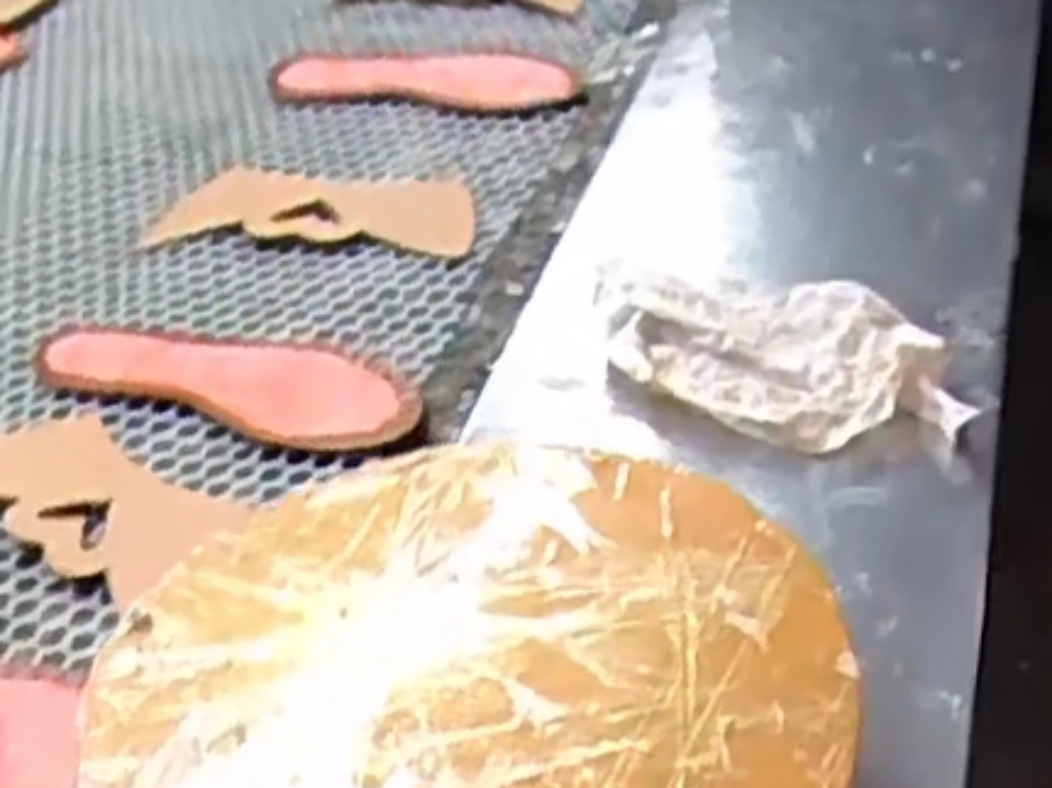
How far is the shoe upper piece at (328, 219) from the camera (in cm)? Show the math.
Edges: (152, 223), (476, 236)
Physical size ~ 20.2 cm
Size in pixels = sqrt((476 - 152)**2 + (236 - 223)**2) = 324 px
Focal length ~ 1430 px
Distance = focal length * physical size / size in pixels = 1430 * 20.2 / 324 = 89.2 cm
